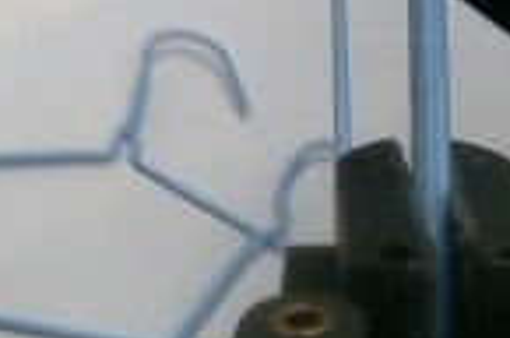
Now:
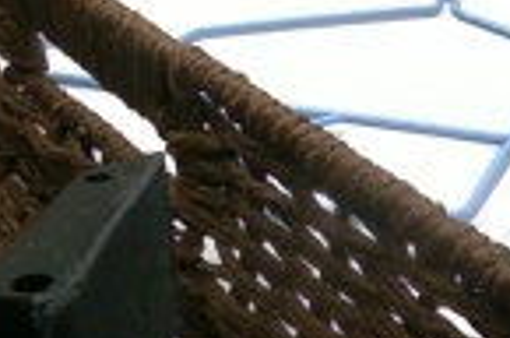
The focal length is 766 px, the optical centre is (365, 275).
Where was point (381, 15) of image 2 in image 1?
[40, 161]
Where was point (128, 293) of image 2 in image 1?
on the gripper
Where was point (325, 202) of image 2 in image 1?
out of view
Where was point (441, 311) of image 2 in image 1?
out of view
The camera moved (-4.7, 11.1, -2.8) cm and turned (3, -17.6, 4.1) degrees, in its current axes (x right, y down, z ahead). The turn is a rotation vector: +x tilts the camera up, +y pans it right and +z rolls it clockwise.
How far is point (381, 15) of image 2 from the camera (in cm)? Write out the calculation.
In image 1: (40, 161)
Lens distortion: small
Without the rotation = (40, 161) rotated by (-3, 17.6, -4.1) degrees = (288, 223)
Parallax in y = 223 - 15 = 208 px
Pixels from centre = 223 - 275 = -52 px
Depth = (focal length × move down - pixels from centre × move ahead) / parallax = (766 × 11.1 - (-52) × (-2.8)) / 208 = (8502.6 - 145.6) / 208 = 8357 / 208 = 40.2 cm
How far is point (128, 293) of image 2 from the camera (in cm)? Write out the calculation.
In image 1: it moves with the camera, so can't triangulate
Depth ≈ 9.2 cm
